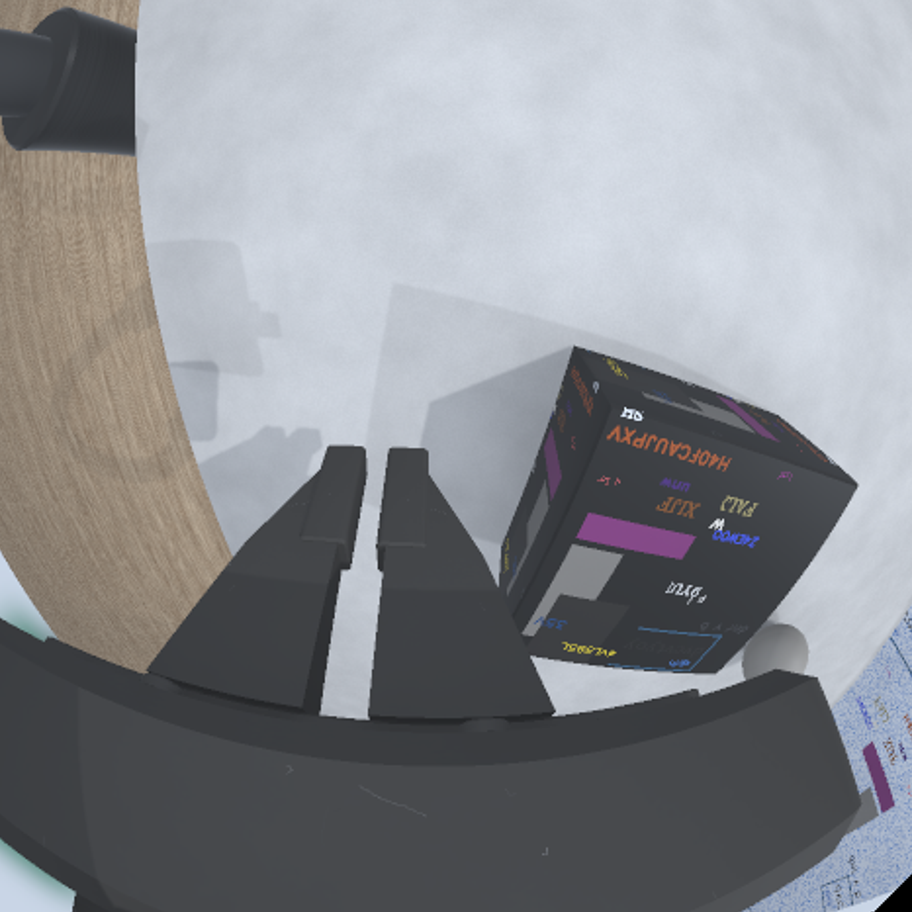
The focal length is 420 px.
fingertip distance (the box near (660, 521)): 74 millimeters.
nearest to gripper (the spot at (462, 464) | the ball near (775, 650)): The spot at (462, 464).
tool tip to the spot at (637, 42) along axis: 70 millimeters.
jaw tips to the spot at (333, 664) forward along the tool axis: 36 millimeters.
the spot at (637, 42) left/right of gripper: Right.
